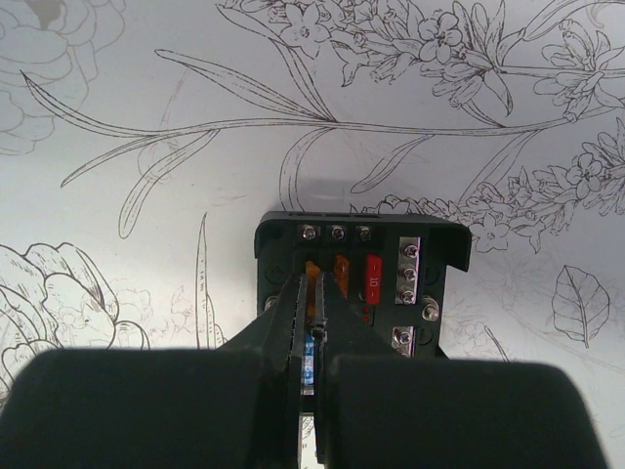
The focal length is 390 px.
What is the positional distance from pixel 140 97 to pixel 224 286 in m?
0.093

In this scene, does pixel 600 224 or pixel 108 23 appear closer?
pixel 108 23

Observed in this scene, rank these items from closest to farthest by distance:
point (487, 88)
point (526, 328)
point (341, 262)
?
point (341, 262) → point (487, 88) → point (526, 328)

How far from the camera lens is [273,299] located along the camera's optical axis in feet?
0.554

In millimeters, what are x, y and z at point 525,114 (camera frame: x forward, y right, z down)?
(183, 101, -59)

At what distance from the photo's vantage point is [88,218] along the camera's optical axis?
173mm

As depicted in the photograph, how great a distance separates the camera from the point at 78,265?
0.577ft

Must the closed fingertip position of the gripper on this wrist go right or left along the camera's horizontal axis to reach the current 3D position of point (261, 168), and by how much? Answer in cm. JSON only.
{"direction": "left", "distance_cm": 1.9}

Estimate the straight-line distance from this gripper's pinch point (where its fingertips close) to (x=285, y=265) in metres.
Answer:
0.017

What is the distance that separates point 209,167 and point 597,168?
0.191 meters

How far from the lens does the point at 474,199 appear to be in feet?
0.618

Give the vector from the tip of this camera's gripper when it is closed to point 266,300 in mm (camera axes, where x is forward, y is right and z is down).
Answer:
(20, -16, 10)

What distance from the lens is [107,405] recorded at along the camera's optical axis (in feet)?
0.102

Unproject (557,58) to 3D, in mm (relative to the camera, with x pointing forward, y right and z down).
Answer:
(180, 114, -85)

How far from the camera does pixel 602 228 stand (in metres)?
0.198

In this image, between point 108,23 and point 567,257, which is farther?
point 567,257

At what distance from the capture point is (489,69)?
7.00 inches

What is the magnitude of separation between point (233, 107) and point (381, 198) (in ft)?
0.261

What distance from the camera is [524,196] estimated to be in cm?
19.1

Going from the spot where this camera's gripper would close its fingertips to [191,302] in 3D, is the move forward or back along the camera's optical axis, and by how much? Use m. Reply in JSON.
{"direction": "forward", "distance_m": 0.035}

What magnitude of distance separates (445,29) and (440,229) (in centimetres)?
9.1

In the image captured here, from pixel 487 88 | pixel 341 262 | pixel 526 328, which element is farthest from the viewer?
pixel 526 328

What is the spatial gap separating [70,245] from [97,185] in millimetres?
31

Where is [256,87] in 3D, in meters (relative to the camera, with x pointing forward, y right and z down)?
(0.170, -0.026, -0.066)

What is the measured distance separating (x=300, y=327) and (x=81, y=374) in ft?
0.203

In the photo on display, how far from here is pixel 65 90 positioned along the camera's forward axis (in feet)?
0.533
